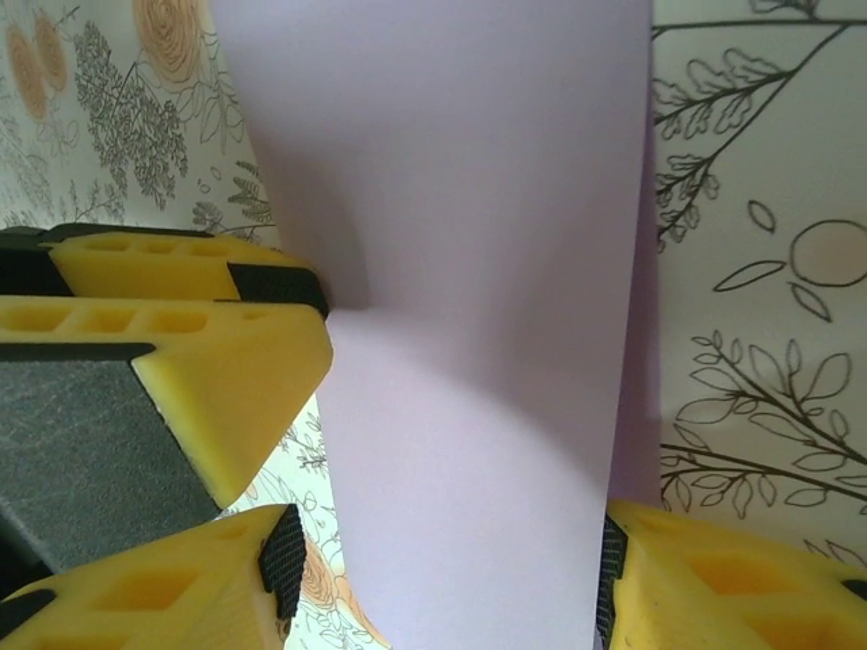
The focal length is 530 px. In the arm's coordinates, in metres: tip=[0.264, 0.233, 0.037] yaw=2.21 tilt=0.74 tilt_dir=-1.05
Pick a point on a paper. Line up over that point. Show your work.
Paper: at (450, 145)
Spot straight below the gripper: (524, 460)
Error right in the image ~ -0.018 m
Error up in the image ~ 0.062 m
Image right, in the arm's axes = (cos(yaw), sin(yaw)) = (cos(2.21), sin(2.21)) = (-0.597, 0.803)
Image up, in the arm's axes = (-sin(yaw), cos(yaw)) = (-0.803, -0.597)
Move = error right * image right + error up * image up = -0.018 * (-0.597, 0.803) + 0.062 * (-0.803, -0.597) = (-0.039, -0.051) m
Goal = tip + move = (0.264, 0.233) + (-0.039, -0.051) = (0.225, 0.182) m
Length of the move = sqrt((-0.039)**2 + (-0.051)**2) = 0.064 m
Lined up already (within 0.02 m)? 0.064 >= 0.02, so no
